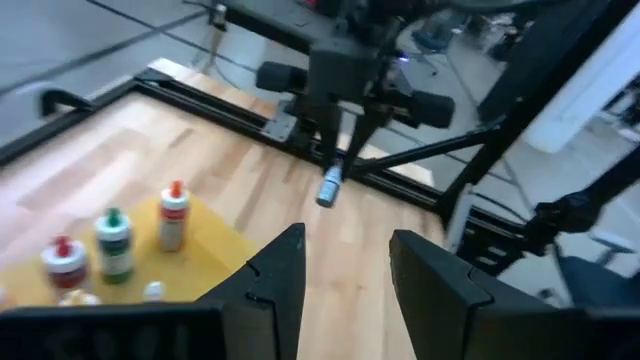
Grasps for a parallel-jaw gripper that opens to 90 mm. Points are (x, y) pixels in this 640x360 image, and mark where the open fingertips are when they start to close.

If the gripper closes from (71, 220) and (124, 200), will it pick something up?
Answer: No

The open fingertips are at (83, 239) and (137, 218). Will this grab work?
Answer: Yes

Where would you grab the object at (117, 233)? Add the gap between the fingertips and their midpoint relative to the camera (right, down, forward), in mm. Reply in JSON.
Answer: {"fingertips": [[75, 224], [149, 237]], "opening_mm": 73, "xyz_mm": [-225, 52, 345]}

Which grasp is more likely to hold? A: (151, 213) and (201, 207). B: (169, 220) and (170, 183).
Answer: B

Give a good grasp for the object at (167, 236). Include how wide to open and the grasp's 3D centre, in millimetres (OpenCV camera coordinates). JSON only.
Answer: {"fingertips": [[151, 191], [195, 213]], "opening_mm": 61, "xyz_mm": [-184, 24, 398]}

